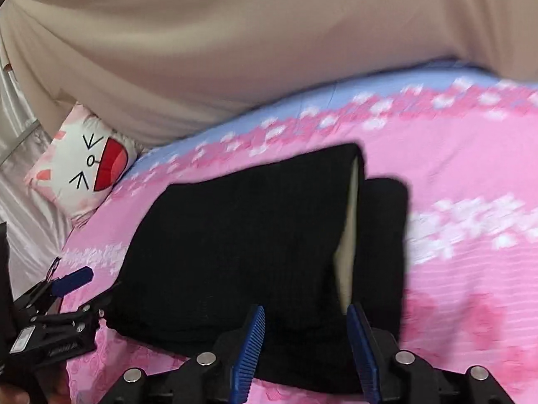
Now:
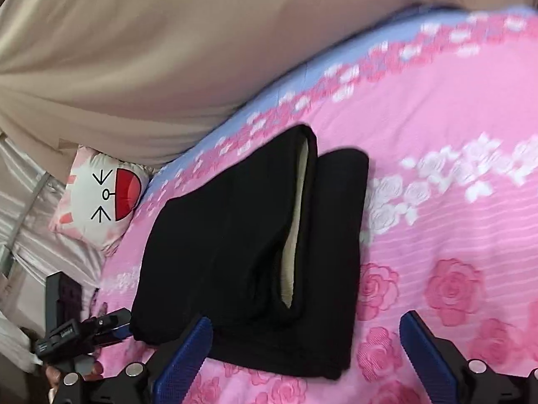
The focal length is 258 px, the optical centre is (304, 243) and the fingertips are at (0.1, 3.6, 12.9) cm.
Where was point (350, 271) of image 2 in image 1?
[396, 294]
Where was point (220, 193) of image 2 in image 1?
[243, 189]
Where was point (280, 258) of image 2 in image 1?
[334, 269]
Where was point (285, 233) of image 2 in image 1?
[337, 246]
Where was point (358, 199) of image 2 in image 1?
[403, 228]
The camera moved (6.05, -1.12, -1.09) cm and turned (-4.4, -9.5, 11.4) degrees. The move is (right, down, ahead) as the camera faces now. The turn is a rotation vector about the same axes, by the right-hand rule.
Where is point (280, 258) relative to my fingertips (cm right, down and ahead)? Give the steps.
Match in image 1: (334, 269)
Lens distortion: small
With the camera's turn undone = (334, 269) rotated by (4.4, 9.5, -11.4) degrees = (381, 239)
Shift in x = 381 - 280 = 101 px
Pixels from centre = 381 - 304 = 77 px
Depth = (focal length · move right - pixels from centre · move ahead) / shift = (258 · 6.05 - 77 · (-1.09)) / 101 = (1560.9 - (-83.93)) / 101 = 1644.83 / 101 = 16.3 cm
Right of the camera = (x - centre x) · depth / focal length = (280 - 304) · 16.3 / 258 = -1.5 cm
Down from the camera = (y - centre y) · depth / focal length = (258 - 243) · 16.3 / 258 = 0.9 cm
From the fingertips = (right, down, depth) - fingertips = (-1.5, 0.9, 16.3) - (0.1, 3.6, 12.9) = (-1.6, -2.7, 3.4) cm
Between the fingers? no
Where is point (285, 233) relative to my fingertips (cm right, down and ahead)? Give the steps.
Match in image 1: (337, 246)
Lens distortion: small
With the camera's turn undone = (337, 246) rotated by (4.4, 9.5, -11.4) degrees = (380, 215)
Shift in x = 380 - 285 = 95 px
Pixels from centre = 380 - 304 = 76 px
Depth = (focal length · move right - pixels from centre · move ahead) / shift = (258 · 6.05 - 76 · (-1.09)) / 95 = (1560.9 - (-82.84)) / 95 = 1643.74 / 95 = 17.3 cm
Right of the camera = (x - centre x) · depth / focal length = (285 - 304) · 17.3 / 258 = -1.3 cm
Down from the camera = (y - centre y) · depth / focal length = (233 - 243) · 17.3 / 258 = -0.7 cm
From the fingertips = (right, down, depth) - fingertips = (-1.3, -0.7, 17.3) - (0.1, 3.6, 12.9) = (-1.4, -4.3, 4.4) cm
Between the fingers? no
